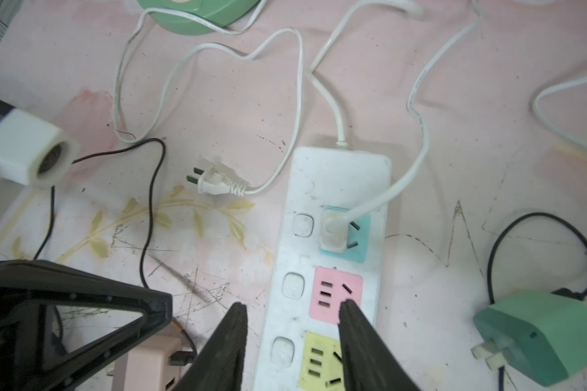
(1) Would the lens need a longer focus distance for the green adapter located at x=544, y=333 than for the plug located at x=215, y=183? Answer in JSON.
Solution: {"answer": "no"}
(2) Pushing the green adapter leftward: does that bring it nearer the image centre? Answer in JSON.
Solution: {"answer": "yes"}
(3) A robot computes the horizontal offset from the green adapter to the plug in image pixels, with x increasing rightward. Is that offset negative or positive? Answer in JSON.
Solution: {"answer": "negative"}
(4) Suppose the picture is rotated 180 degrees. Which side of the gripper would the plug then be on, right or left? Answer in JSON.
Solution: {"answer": "right"}
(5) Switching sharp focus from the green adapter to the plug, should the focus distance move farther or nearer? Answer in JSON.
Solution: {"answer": "farther"}
